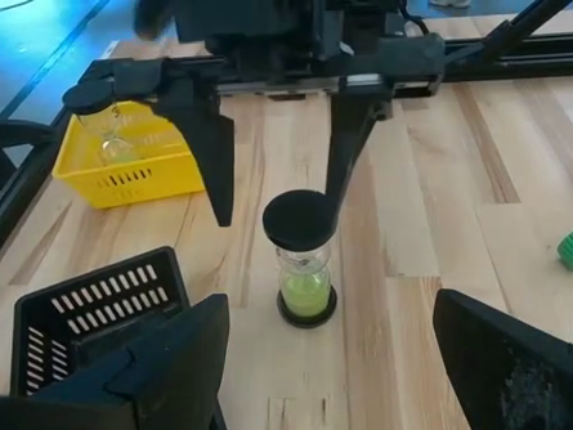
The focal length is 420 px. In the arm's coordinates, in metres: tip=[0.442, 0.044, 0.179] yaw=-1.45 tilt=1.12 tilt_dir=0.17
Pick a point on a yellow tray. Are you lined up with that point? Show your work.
Yellow tray: pixel (160, 175)
Where the gripper would land if it went straight down: below the picture
Offset right in the picture ≈ -0.159 m
Offset up in the picture ≈ 0.253 m
Picture right, in the arm's axes = (cos(yaw), sin(yaw)) = (cos(-1.45), sin(-1.45)) = (0.121, -0.993)
Picture up, in the arm's axes = (-sin(yaw), cos(yaw)) = (0.993, 0.121)
Move = offset right × picture right + offset up × picture up = -0.159 × (0.121, -0.993) + 0.253 × (0.993, 0.121) = (0.232, 0.189) m
Goal = tip + move = (0.442, 0.044) + (0.232, 0.189) = (0.674, 0.233) m
Distance to move = √(0.232² + 0.189²) = 0.299 m
Lined up (within 0.02 m)? 0.299 ≥ 0.02, so no
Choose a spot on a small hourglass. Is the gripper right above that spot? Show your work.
Small hourglass: pixel (298, 219)
Where the gripper would land if it went straight down: below the picture
Offset right in the picture ≈ -0.020 m
Offset up in the picture ≈ 0.120 m
Picture right, in the arm's axes = (cos(yaw), sin(yaw)) = (cos(-1.45), sin(-1.45)) = (0.121, -0.993)
Picture up, in the arm's axes = (-sin(yaw), cos(yaw)) = (0.993, 0.121)
Move = offset right × picture right + offset up × picture up = -0.020 × (0.121, -0.993) + 0.120 × (0.993, 0.121) = (0.117, 0.034) m
Goal = tip + move = (0.442, 0.044) + (0.117, 0.034) = (0.559, 0.078) m
Distance to move = √(0.117² + 0.034²) = 0.122 m
Lined up (within 0.02 m)? 0.122 ≥ 0.02, so no
